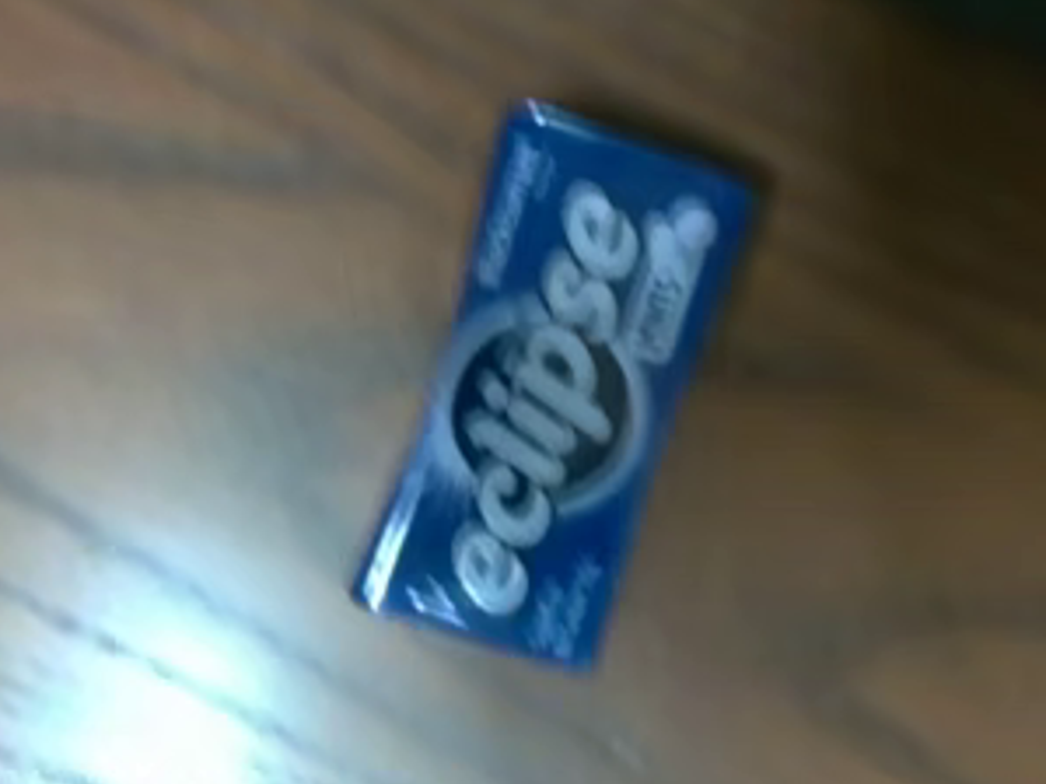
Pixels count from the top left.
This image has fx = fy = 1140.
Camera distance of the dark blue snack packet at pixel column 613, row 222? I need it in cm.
In camera coordinates, the dark blue snack packet at pixel column 613, row 222 has a depth of 16.3 cm.
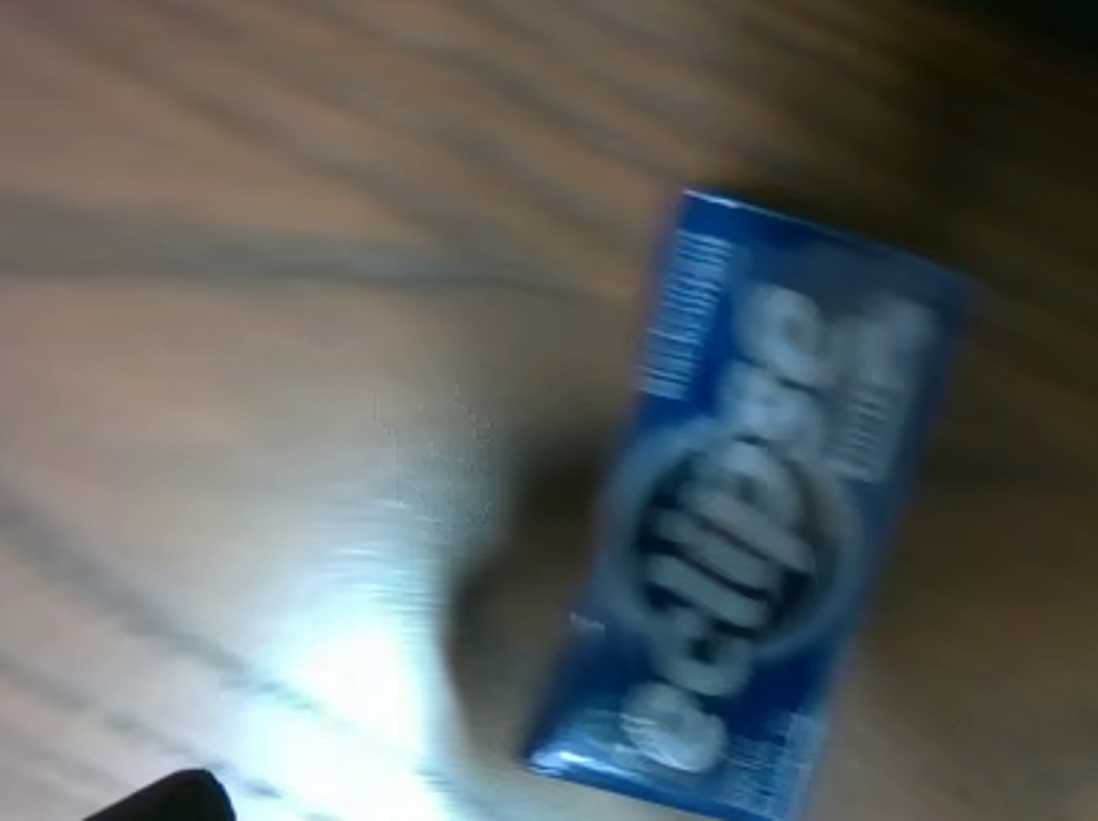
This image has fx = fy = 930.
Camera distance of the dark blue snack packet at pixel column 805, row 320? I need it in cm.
In camera coordinates, the dark blue snack packet at pixel column 805, row 320 has a depth of 11.3 cm.
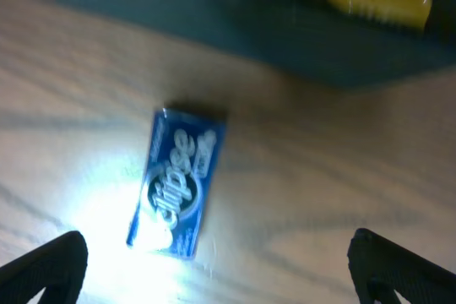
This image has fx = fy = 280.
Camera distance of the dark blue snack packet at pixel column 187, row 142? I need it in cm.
In camera coordinates, the dark blue snack packet at pixel column 187, row 142 has a depth of 14.2 cm.
